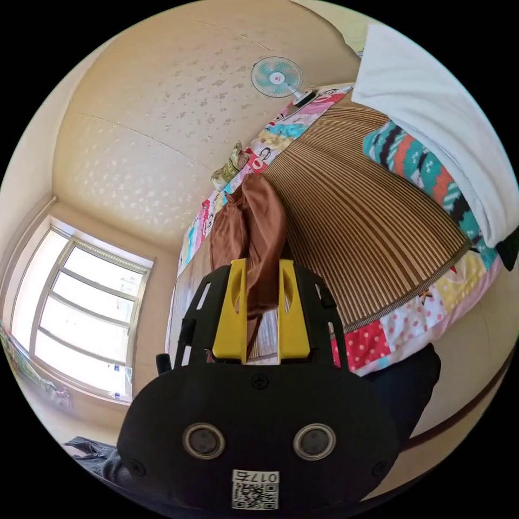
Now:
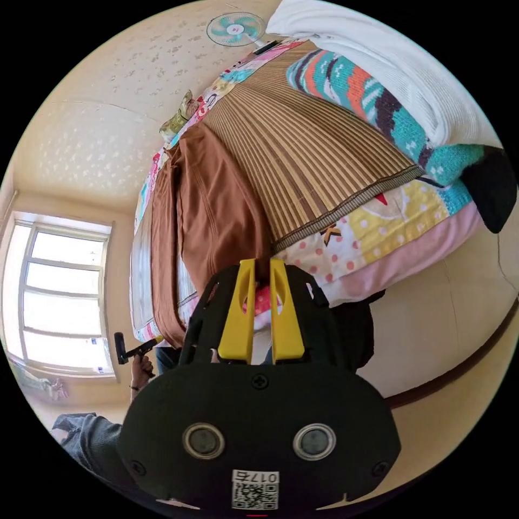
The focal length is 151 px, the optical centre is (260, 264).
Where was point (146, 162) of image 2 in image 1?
[194, 207]
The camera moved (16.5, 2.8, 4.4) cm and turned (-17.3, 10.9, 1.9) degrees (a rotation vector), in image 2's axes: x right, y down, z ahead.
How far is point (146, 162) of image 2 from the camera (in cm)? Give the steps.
Match in image 1: (194, 207)
Lens distortion: too large to triangulate
Estimated depth ~ 117.8 cm
